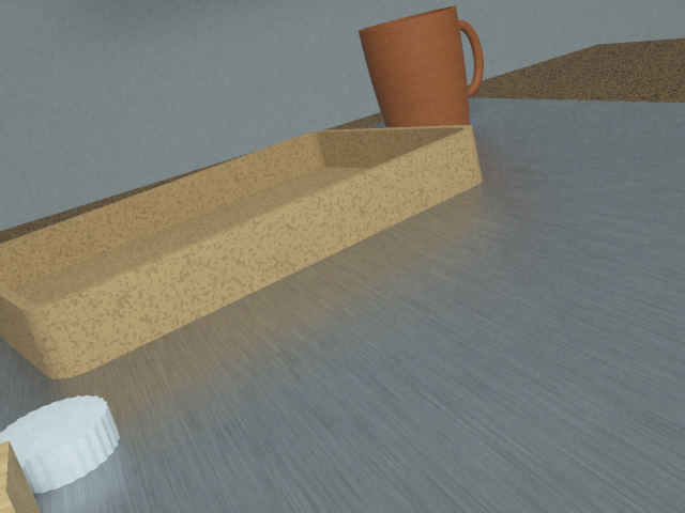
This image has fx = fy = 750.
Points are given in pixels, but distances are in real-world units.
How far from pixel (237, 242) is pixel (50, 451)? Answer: 17.5 centimeters
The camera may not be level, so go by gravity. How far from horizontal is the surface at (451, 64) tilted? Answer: 87 degrees
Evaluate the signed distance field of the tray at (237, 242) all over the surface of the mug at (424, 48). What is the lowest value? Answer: 7.5 centimeters
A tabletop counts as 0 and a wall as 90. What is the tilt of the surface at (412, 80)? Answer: 86 degrees
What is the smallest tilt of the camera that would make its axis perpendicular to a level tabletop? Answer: 72 degrees
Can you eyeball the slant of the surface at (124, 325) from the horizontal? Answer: 90 degrees
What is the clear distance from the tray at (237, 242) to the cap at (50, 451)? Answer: 6.1 centimeters
